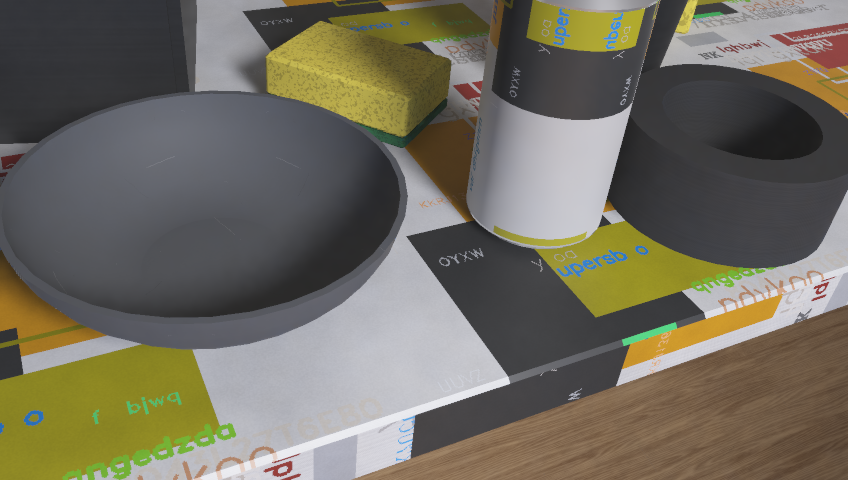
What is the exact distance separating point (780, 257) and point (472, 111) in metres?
0.19

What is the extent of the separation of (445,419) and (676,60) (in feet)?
1.15

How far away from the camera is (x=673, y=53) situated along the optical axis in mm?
565

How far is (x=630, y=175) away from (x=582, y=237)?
0.04 metres

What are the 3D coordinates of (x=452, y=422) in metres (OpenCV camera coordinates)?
(0.011, 0.070, 0.314)

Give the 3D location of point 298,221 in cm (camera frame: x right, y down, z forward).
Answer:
(-5.7, -0.8, 37.4)

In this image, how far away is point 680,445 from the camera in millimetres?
1093

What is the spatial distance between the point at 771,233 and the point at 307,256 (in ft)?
0.68

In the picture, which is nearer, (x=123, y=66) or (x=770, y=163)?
(x=770, y=163)

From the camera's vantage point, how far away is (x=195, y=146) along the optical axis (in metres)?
0.39

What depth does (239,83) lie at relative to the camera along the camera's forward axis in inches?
18.94

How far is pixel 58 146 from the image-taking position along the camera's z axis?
344 millimetres

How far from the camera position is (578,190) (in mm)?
358

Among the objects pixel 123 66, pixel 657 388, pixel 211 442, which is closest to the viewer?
pixel 211 442

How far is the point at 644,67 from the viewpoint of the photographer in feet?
1.46

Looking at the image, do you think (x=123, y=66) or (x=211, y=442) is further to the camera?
(x=123, y=66)

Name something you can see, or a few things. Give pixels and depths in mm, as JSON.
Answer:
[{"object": "sponge", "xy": [362, 80], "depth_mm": 431}]

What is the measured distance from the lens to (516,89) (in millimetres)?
335
